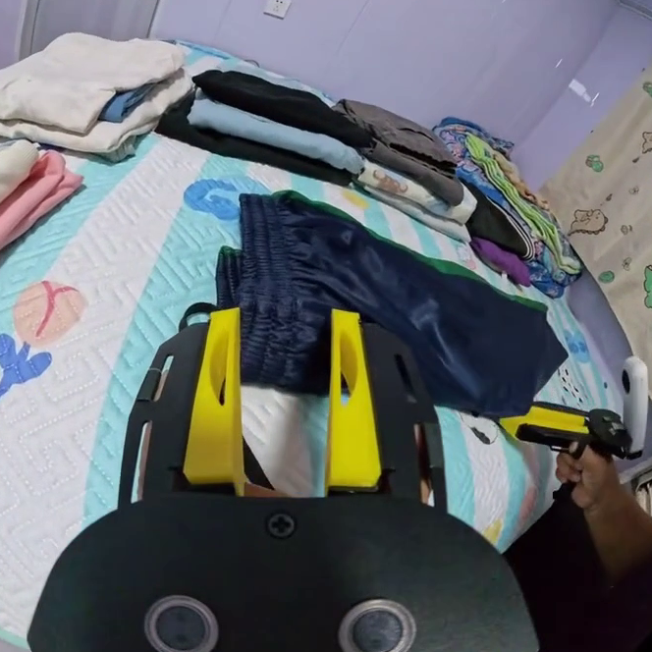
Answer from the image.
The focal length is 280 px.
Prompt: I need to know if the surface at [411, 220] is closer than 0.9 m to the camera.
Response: yes

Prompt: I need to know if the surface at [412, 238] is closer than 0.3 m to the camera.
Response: no

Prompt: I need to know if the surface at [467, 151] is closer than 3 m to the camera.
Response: yes

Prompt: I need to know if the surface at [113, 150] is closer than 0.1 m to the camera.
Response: no

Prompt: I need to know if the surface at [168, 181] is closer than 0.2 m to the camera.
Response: no

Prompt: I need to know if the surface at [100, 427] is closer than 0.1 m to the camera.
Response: no

